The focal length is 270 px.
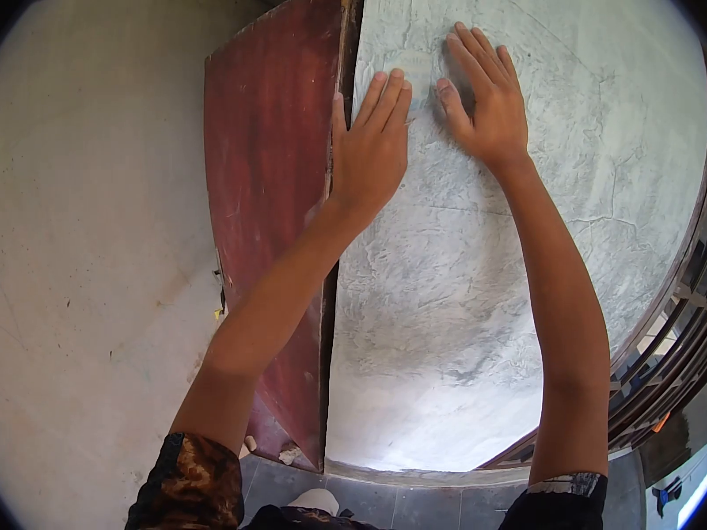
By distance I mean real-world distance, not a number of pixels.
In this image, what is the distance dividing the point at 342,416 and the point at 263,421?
1.055 m

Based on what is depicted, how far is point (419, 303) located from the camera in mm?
409

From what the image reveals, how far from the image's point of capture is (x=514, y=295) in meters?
0.369

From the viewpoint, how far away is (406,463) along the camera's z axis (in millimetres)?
828

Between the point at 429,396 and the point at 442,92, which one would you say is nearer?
the point at 442,92

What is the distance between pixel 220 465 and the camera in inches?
6.82

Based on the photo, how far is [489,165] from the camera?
0.243 metres

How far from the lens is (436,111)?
0.855ft

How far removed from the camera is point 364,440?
75.2 centimetres

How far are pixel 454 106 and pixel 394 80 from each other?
76 millimetres

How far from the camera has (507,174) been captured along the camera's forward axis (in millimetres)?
232

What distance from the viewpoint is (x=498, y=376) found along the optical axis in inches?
18.52

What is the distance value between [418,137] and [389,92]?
0.064 metres

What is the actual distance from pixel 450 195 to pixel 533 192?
109 millimetres

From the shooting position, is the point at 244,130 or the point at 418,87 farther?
the point at 244,130

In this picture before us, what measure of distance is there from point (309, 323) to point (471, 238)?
0.341 m

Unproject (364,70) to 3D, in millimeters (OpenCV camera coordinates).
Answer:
(13, -220, 249)

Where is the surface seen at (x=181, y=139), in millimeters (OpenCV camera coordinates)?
(-834, -618, 1024)

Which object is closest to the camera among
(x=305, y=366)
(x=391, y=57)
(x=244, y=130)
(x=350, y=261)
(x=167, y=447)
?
(x=167, y=447)

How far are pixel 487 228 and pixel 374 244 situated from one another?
0.512 ft

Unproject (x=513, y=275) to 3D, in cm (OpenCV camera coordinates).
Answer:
(23.6, 1.5, 35.1)

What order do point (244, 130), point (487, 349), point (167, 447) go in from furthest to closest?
point (244, 130) > point (487, 349) > point (167, 447)

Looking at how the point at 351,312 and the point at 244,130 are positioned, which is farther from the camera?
the point at 244,130
